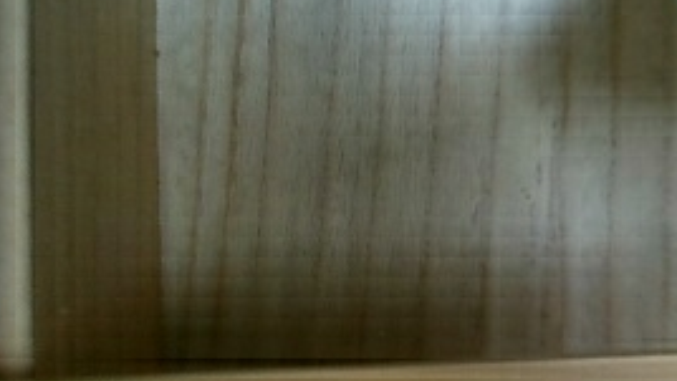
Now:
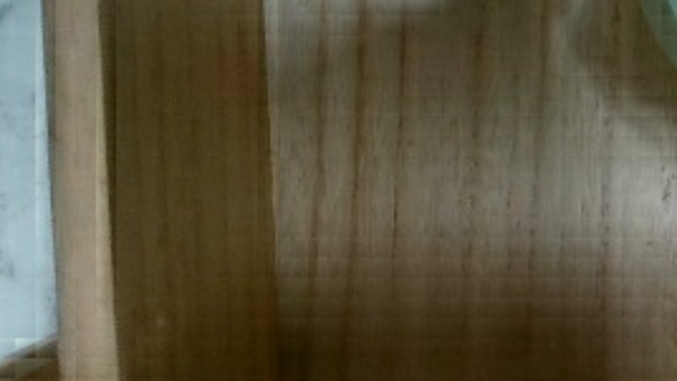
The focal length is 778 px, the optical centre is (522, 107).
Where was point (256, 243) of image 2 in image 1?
[143, 254]
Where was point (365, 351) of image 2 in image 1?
[231, 339]
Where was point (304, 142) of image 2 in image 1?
[186, 175]
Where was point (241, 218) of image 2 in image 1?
[131, 235]
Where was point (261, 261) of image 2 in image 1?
[148, 268]
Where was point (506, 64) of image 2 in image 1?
[351, 116]
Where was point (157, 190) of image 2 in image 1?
[64, 218]
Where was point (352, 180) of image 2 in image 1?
[224, 205]
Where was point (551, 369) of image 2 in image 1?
[380, 352]
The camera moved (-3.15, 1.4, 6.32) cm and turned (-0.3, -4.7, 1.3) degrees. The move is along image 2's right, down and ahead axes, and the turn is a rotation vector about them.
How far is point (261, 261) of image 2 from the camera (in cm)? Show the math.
Match in image 1: (148, 268)
Lens distortion: small
Corrected for the turn = (148, 268) rotated by (0.3, 4.7, -1.3) degrees = (228, 266)
Shift in x = 228 - 261 = -33 px
Pixels from centre = 228 - 522 = -294 px
Depth = (focal length * move right - pixels from centre * move ahead) / shift = (778 * (-3.15) - (-294) * 6.32) / (-33) = (-2450.7 - (-1858.08)) / (-33) = -592.62 / (-33) = 18.0 cm
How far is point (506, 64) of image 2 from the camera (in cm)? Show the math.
Match in image 1: (351, 116)
Lens distortion: small
Corrected for the turn = (351, 116) rotated by (0.3, 4.7, -1.3) degrees = (417, 115)
Shift in x = 417 - 506 = -89 px
Pixels from centre = 417 - 522 = -105 px
Depth = (focal length * move right - pixels from centre * move ahead) / shift = (778 * (-3.15) - (-105) * 6.32) / (-89) = (-2450.7 - (-663.6)) / (-89) = -1787.1 / (-89) = 20.1 cm
